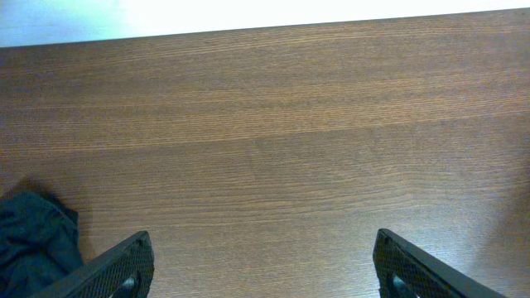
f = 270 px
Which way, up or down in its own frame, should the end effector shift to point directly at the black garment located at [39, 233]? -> down
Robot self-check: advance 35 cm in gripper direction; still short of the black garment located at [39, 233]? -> no
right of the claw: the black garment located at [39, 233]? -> no
